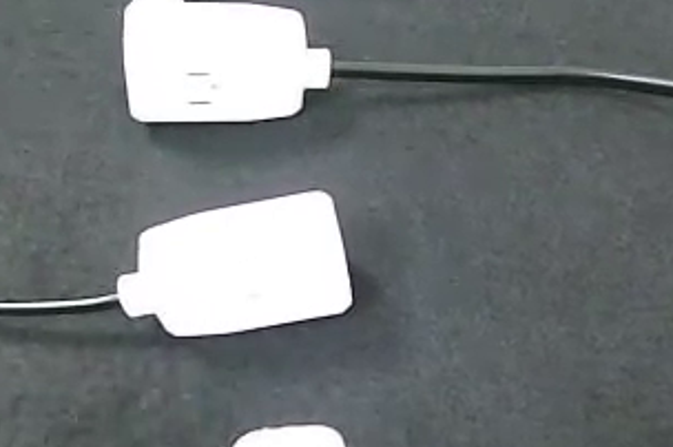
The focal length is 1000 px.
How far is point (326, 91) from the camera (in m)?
0.28
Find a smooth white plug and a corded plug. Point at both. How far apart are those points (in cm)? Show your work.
Smooth white plug: pixel (251, 266), depth ≈ 23.6 cm
Corded plug: pixel (200, 60), depth ≈ 26.1 cm
Offset across the image ≈ 5.7 cm
Depth offset = 26.1 - 23.6 = 2.5 cm
Total distance = √(offset across the image² + depth offset²) = √(5.7² + 2.5²) = 6.2 cm
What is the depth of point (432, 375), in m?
0.24
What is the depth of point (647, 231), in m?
0.26
